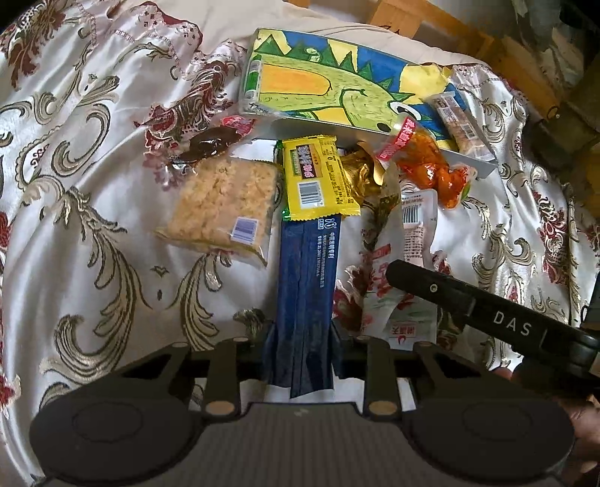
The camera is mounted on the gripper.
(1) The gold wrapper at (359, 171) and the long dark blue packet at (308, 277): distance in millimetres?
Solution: 138 millimeters
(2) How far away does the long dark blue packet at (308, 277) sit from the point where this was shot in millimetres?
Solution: 172 millimeters
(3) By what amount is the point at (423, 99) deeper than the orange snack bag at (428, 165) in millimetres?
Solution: 120 millimeters
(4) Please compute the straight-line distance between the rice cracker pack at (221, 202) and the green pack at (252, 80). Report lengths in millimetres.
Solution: 199 millimeters
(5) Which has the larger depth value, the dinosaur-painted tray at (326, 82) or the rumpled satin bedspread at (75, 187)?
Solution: the dinosaur-painted tray
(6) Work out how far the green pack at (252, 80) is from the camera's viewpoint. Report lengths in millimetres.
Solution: 283 millimeters
